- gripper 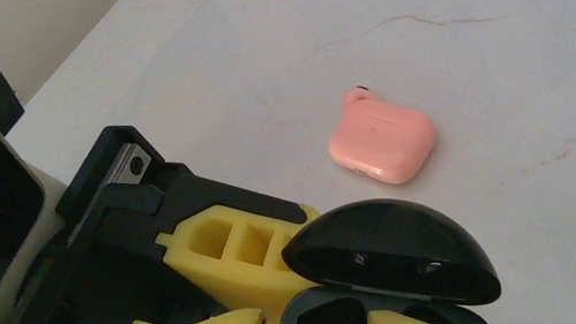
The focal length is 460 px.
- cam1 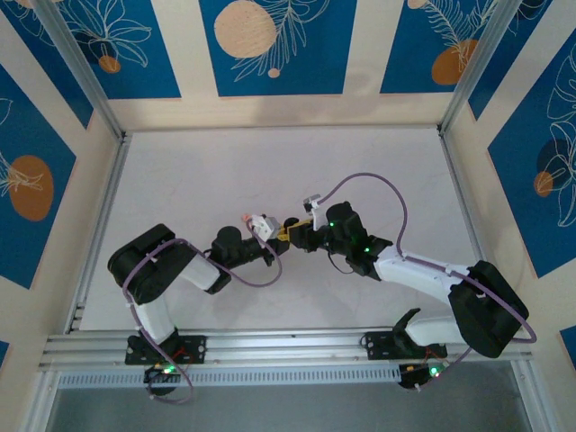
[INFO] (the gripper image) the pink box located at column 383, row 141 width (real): 2.3 inches
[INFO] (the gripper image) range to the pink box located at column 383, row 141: 9.9 inches
